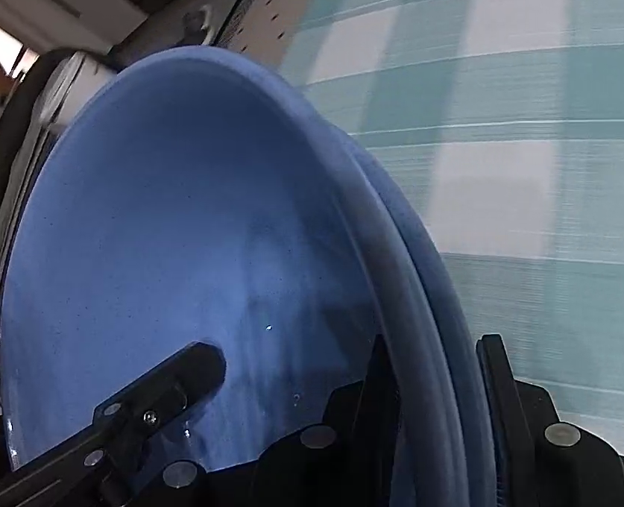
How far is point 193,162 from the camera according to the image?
0.14 metres

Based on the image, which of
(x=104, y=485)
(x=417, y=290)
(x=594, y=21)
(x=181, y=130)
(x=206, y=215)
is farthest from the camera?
(x=594, y=21)

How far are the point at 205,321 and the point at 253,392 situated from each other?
3.1 centimetres

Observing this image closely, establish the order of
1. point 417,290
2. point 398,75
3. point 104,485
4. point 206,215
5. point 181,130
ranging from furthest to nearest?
point 398,75, point 206,215, point 181,130, point 104,485, point 417,290

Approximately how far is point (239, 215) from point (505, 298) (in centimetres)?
14.5

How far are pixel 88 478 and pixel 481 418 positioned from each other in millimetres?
98

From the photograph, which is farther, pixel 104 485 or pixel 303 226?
pixel 303 226

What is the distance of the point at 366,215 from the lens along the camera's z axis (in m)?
0.07

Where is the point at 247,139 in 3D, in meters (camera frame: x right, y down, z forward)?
(-0.019, -0.031, 0.123)

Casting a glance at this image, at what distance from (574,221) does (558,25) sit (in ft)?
0.47

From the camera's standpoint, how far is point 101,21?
2.47m

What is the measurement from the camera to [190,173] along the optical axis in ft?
0.46

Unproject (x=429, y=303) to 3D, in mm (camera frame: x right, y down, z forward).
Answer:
(18, 8, 70)

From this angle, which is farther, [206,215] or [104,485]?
[206,215]

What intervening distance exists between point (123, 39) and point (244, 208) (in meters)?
3.08

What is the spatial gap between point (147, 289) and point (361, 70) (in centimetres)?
26.1

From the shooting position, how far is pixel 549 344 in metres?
0.20

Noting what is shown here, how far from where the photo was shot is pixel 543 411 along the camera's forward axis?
0.249 feet

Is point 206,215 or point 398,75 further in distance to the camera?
point 398,75

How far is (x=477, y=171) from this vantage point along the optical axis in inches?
9.90

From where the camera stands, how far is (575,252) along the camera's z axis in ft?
0.66

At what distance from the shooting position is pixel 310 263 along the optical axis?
0.15m

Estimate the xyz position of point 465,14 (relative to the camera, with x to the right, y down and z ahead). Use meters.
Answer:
(0.107, -0.181, 0.298)
